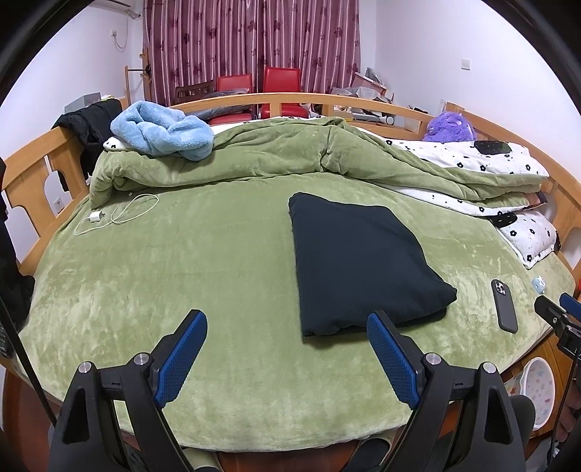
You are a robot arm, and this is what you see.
(1) What's the range from the camera to the piled quilt at (254, 160)? Measure in centimetres. Round it. Format: JSON
Solution: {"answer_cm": 69}
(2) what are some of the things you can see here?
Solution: bed, dark folded cloth, green bedding, blue fluffy bundle, red chairs, curtains, white cable
(3) The bed at (225, 276) closer than 70 centimetres to the lens? Format: JSON
Solution: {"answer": true}
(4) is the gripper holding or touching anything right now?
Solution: no, the grippers look empty and aren't clearly holding anything.
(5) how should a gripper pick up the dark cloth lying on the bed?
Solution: pinch a loose edge or corner of the fabric and lift it slowly so it doesn't drag the green bedding along.
